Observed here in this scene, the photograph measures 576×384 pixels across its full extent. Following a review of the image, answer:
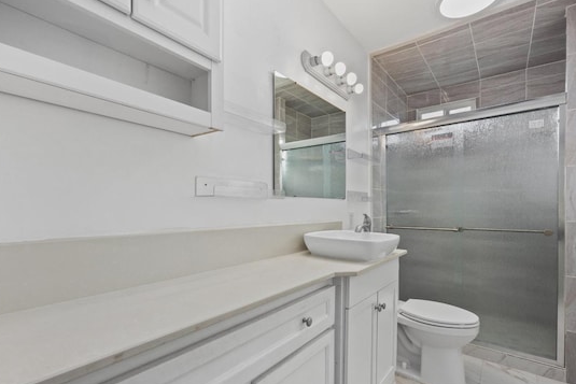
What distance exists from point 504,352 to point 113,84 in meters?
2.78

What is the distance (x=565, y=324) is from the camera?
1.77 metres

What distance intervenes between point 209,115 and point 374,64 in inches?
83.1

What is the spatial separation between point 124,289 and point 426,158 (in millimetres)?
2442

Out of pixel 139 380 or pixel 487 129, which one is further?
pixel 487 129

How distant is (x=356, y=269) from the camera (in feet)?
3.68

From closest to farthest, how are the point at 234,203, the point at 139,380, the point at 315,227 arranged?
the point at 139,380
the point at 234,203
the point at 315,227

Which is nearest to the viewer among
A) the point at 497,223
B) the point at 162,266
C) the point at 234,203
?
the point at 162,266

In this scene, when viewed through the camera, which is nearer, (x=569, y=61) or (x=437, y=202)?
(x=569, y=61)

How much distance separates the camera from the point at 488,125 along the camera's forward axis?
2243mm

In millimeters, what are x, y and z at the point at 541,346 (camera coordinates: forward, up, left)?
(1916, -1086, -1770)

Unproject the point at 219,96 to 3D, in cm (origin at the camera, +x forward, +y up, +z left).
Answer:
(99, 32, 23)

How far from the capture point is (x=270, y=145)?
1.47 m

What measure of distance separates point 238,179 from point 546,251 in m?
2.19

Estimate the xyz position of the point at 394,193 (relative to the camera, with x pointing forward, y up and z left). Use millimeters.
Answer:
(2647, -16, -989)

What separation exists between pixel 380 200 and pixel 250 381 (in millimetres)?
2126

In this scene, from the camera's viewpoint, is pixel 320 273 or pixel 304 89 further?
pixel 304 89

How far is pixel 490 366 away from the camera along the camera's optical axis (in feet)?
6.37

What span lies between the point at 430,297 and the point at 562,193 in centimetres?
122

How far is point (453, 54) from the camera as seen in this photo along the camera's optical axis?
248cm

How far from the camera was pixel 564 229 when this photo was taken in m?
1.83

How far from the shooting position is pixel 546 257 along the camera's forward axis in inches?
76.8

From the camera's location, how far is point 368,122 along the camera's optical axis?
2434 millimetres
